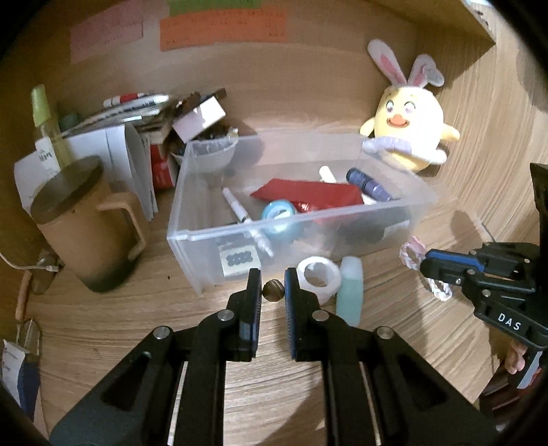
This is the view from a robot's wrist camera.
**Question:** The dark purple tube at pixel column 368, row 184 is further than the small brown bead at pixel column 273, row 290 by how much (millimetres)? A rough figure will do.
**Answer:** 140

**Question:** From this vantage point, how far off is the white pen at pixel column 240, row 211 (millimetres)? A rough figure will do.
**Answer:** 226

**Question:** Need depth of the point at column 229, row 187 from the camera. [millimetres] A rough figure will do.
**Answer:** 292

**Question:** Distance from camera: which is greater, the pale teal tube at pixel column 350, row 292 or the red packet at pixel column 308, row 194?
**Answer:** red packet

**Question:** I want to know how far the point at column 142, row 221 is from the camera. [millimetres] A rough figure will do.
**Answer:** 154

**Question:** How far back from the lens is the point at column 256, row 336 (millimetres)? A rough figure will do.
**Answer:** 74

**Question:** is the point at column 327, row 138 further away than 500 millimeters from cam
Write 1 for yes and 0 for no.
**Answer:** 0

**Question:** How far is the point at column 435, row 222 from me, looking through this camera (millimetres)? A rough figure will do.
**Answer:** 259

